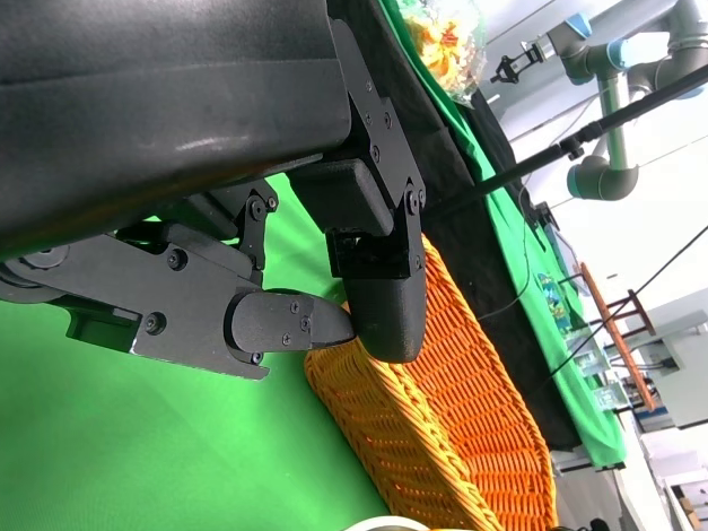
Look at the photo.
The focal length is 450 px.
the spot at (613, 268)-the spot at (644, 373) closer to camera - The spot at (644, 373)
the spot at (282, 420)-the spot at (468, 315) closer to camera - The spot at (282, 420)
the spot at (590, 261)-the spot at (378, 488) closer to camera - The spot at (378, 488)
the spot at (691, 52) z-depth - 1.23 metres
